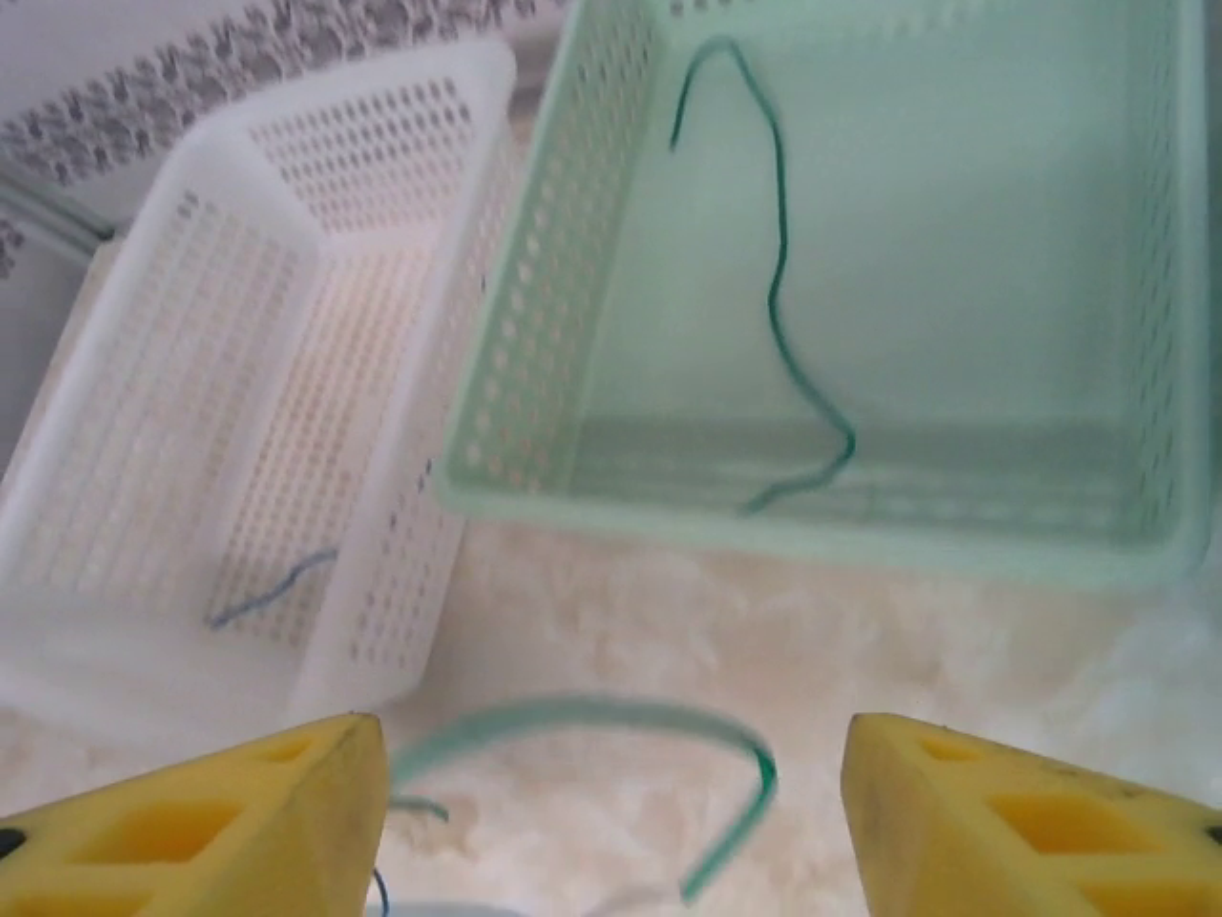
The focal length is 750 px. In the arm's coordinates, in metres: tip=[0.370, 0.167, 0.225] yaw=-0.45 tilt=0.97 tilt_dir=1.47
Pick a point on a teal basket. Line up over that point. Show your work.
Teal basket: at (995, 291)
Where the gripper would land: (883, 787)
Gap right in the image ≈ 0.075 m
Gap up in the image ≈ 0.189 m
Image right, in the arm's axes = (cos(yaw), sin(yaw)) = (cos(-0.45), sin(-0.45)) = (0.900, -0.435)
Image up, in the arm's axes = (-sin(yaw), cos(yaw)) = (0.435, 0.900)
Move = gap right · image right + gap up · image up = 0.075 · (0.900, -0.435) + 0.189 · (0.435, 0.900) = (0.150, 0.137) m
New position = tip + move = (0.370, 0.167) + (0.150, 0.137) = (0.520, 0.304) m
Length of the move = √(0.150² + 0.137²) = 0.203 m
Lined up to begin with (within 0.02 m)? 0.203 ≥ 0.02, so no
